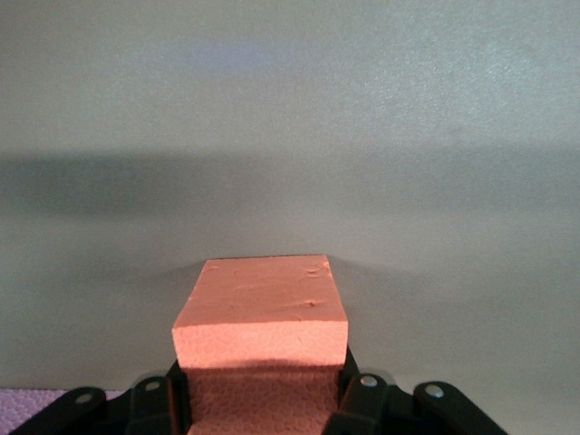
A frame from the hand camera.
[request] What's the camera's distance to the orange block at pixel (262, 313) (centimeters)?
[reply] Estimated at 12.4 centimeters.
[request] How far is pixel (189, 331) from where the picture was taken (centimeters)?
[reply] Maybe 11.8 centimeters.
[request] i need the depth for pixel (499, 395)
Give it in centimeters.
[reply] Roughly 19.6 centimeters.
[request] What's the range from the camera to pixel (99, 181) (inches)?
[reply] I'd say 6.6 inches.
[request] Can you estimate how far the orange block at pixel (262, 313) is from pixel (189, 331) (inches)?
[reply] 1.0 inches or so.
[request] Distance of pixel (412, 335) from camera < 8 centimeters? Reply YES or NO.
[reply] NO.
